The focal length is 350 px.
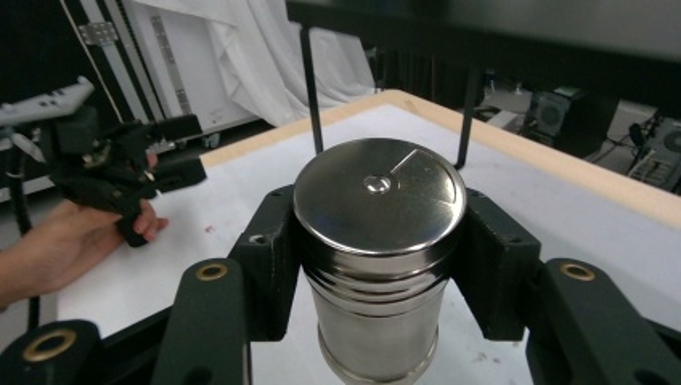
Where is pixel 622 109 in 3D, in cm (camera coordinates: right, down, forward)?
(156.8, -45.7, 191.7)

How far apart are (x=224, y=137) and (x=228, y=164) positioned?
61.31 inches

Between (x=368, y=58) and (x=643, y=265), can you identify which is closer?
(x=643, y=265)

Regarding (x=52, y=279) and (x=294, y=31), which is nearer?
(x=52, y=279)

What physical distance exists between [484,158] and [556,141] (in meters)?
1.23

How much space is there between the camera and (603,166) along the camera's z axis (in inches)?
60.87

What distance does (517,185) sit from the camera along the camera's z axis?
0.40 metres

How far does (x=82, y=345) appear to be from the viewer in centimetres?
5.3

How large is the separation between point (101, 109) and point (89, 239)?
149.5 centimetres

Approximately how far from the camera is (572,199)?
0.37 m

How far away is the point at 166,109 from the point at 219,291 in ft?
6.00

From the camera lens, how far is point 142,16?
1428 millimetres

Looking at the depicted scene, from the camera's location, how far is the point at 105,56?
1424 mm

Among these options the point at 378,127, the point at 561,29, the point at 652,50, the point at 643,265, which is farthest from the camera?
the point at 378,127

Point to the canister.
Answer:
(378, 241)

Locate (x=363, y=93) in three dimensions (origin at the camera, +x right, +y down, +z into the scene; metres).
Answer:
(0.136, -0.559, 1.978)

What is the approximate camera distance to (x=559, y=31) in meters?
0.12

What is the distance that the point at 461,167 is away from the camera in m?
0.43
